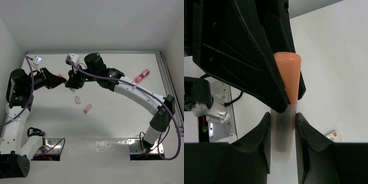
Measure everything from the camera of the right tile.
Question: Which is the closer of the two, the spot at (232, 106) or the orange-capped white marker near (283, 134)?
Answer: the orange-capped white marker near (283, 134)

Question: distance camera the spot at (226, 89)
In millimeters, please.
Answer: 531 millimeters

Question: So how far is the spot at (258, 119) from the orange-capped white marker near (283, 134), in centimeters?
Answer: 34.7 centimeters

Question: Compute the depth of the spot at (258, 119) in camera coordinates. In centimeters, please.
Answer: 47.5 centimeters

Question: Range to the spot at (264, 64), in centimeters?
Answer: 10.9 centimeters

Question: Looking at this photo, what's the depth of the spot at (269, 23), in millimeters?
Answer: 132 millimeters

